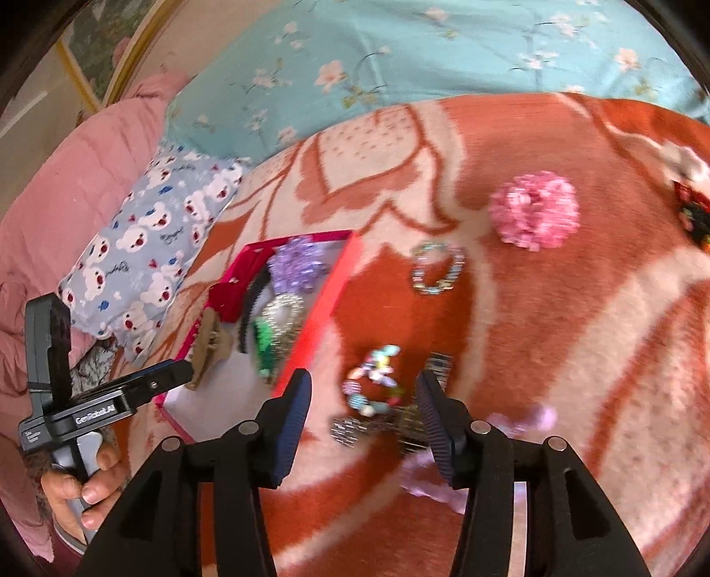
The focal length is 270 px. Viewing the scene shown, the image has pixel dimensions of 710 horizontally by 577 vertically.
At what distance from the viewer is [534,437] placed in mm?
121

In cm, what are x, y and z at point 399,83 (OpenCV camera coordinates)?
(7.6, -36.7, 38.4)

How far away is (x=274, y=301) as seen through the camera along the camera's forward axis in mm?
317

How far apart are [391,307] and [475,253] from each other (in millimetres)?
104

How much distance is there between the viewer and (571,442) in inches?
4.07

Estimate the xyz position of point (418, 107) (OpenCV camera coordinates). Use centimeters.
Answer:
(10.1, -29.8, 37.0)

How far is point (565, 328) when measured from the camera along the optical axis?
156 mm

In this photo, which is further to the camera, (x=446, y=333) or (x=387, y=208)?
(x=387, y=208)

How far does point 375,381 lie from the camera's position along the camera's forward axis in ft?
0.728

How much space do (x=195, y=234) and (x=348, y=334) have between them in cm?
48.7

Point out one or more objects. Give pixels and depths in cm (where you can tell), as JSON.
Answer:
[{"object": "bear-print pillow", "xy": [151, 249], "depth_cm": 44.8}, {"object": "beaded bracelet", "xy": [438, 267]}, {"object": "colourful bead bracelet", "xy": [373, 382]}, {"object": "metal watch", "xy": [403, 423], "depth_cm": 17.4}, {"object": "pink scrunchie", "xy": [533, 211], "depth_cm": 20.5}, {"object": "pink-rimmed box", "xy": [320, 311], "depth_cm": 26.1}]

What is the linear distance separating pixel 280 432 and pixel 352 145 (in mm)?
481

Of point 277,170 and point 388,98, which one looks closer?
point 388,98

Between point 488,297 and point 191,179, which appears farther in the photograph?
point 191,179

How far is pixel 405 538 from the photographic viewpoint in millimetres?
118

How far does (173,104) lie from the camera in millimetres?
520

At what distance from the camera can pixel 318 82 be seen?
41.4cm

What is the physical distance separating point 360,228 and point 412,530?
33.1cm
